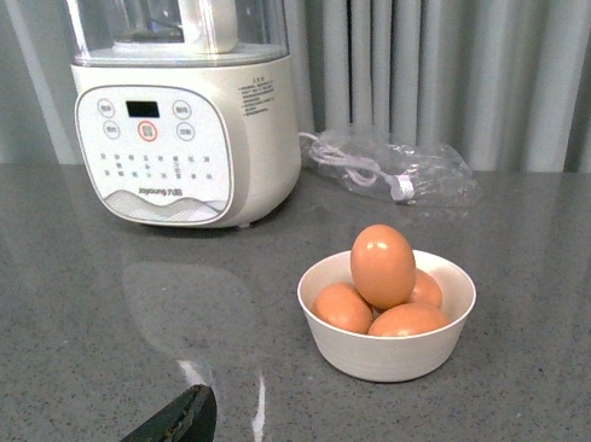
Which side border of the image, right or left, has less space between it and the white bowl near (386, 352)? right
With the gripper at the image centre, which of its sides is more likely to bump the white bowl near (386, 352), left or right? right
